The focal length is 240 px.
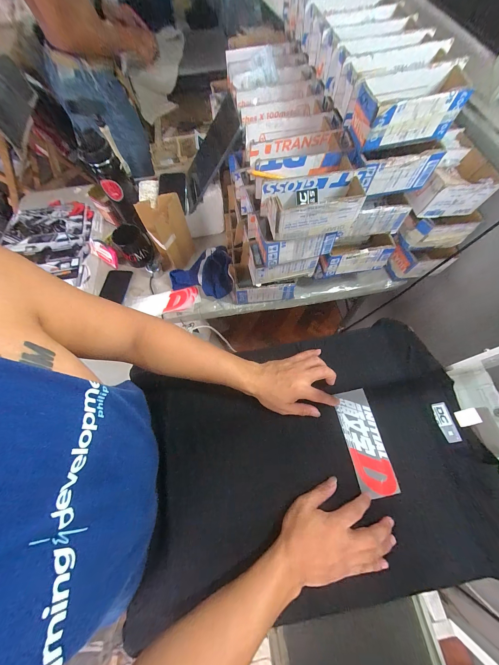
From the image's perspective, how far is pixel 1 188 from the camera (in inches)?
70.20

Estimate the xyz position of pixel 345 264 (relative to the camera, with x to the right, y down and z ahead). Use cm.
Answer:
(23.1, -16.4, 58.9)

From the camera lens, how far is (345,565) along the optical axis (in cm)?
32.7

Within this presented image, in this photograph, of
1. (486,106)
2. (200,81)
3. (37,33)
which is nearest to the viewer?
(486,106)

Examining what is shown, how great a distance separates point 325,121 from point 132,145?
1.006 meters

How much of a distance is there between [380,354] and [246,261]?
1.256 feet

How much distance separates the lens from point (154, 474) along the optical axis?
1.273 feet

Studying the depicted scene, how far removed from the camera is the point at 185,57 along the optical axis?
114.1 cm

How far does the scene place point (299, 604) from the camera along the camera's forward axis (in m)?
0.349

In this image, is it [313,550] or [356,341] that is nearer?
[313,550]

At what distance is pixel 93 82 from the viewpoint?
92.0 centimetres

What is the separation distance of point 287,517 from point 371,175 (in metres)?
0.597

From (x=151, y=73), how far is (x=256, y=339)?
4.464 feet

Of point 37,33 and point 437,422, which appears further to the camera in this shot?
point 37,33

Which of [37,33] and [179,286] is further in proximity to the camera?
[37,33]

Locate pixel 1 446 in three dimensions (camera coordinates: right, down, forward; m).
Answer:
(-0.163, 0.075, 0.161)

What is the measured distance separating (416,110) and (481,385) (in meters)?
0.578

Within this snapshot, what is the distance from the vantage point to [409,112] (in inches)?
14.78

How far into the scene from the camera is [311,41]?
0.519 meters

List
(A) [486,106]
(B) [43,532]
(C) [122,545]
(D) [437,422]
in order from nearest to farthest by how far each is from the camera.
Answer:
1. (B) [43,532]
2. (C) [122,545]
3. (D) [437,422]
4. (A) [486,106]

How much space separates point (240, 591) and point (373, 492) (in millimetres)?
235

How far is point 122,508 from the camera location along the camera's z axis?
0.276 metres

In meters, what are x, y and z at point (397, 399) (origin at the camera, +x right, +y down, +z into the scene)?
(0.283, 0.127, 0.466)
